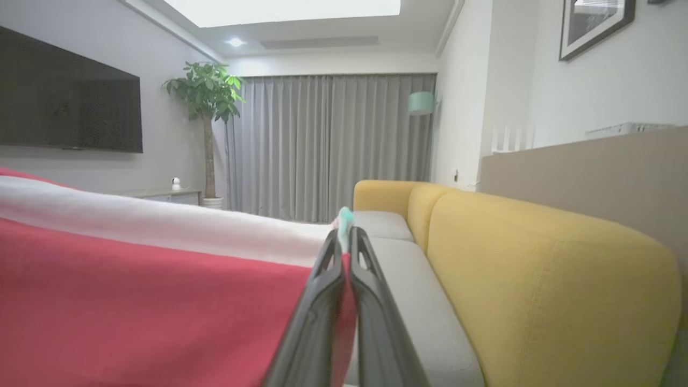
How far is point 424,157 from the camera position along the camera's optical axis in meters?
3.63

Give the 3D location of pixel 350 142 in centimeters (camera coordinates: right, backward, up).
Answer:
(8.2, -373.8, 102.6)

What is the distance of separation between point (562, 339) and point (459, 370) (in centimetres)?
22.0

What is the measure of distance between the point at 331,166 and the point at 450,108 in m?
1.77

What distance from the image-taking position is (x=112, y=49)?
220.9cm

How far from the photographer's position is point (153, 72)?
2652 mm

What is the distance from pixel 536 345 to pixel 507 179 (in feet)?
3.34

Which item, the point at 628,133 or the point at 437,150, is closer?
the point at 628,133

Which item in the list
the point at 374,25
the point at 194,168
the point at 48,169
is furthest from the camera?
the point at 194,168

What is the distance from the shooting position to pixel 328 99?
3.71m

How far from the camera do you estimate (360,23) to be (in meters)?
2.92

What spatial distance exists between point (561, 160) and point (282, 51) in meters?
3.78

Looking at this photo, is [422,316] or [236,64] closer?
[422,316]

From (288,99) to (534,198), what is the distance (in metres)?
3.54

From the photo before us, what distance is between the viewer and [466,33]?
6.953 ft

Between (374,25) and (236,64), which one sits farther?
(236,64)

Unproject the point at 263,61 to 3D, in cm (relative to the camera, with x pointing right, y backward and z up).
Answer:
(-115.2, -371.9, 218.4)

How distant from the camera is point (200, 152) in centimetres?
344.9

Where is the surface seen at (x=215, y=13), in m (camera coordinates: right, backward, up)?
(-1.351, -2.696, 2.114)

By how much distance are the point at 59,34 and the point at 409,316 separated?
2.99 m

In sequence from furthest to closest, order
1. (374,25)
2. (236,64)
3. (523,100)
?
(236,64) > (374,25) > (523,100)

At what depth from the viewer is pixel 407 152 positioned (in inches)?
143.72

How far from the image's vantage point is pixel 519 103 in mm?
1616
